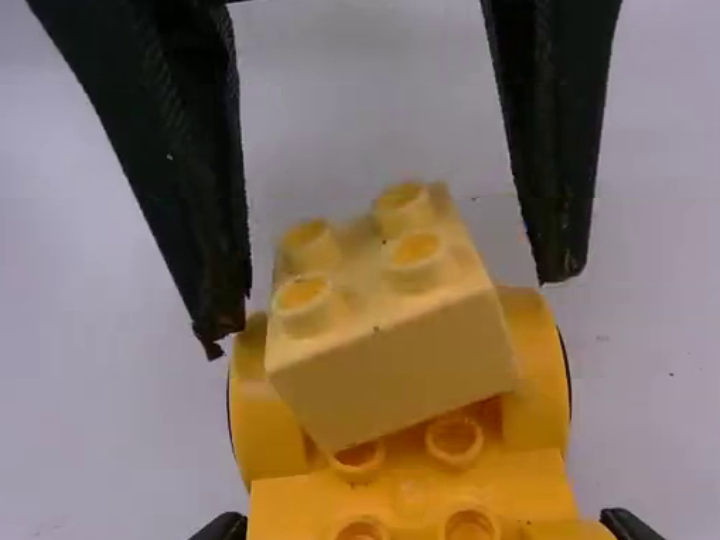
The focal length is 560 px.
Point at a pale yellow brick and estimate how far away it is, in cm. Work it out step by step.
Position in the image: (396, 364)
Opposite edges: (265, 355), (489, 275)
Size in the image = sqrt((489 - 265)^2 + (355 - 275)^2) = 238 px
True size: about 3.2 cm
Depth = focal length * true size / size in the image = 560 * 3.2 / 238 = 7.5 cm
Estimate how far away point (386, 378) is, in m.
0.079
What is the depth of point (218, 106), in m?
0.099
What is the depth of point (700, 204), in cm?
16.1
